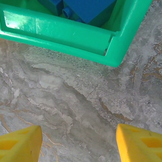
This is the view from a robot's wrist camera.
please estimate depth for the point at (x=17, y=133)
Roughly 3.0 inches

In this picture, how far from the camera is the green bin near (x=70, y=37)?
Roughly 4.2 inches

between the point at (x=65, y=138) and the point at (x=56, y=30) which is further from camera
The point at (x=65, y=138)

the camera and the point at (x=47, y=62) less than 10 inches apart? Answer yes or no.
Yes

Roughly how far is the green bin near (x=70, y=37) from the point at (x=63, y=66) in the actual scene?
Roughly 1.7 inches

